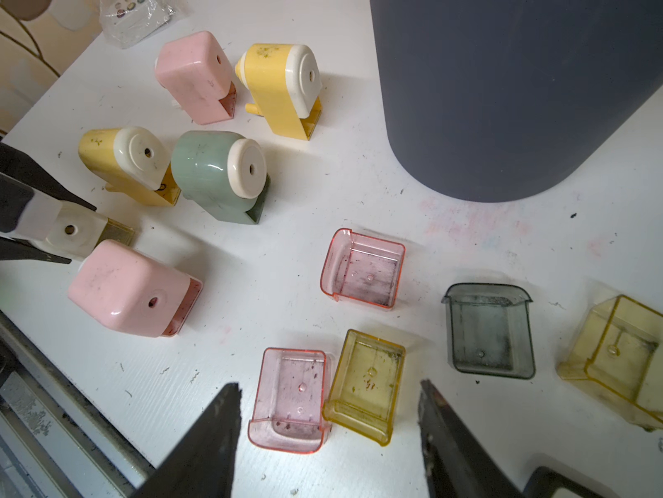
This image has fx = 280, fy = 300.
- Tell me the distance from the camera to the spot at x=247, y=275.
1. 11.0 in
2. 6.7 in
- 1. 11.0 in
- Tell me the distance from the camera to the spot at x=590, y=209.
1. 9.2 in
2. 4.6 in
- 1. 9.2 in
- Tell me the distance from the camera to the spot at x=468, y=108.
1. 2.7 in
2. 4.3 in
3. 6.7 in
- 3. 6.7 in
